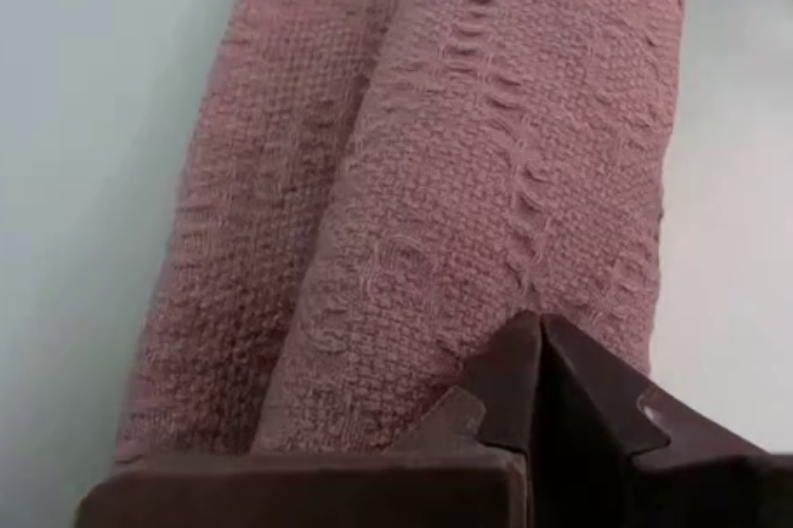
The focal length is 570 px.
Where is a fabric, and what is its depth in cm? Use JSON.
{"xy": [420, 192], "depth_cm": 11.7}
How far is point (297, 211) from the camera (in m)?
0.15
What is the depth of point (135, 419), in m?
0.12
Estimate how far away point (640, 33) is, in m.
0.15
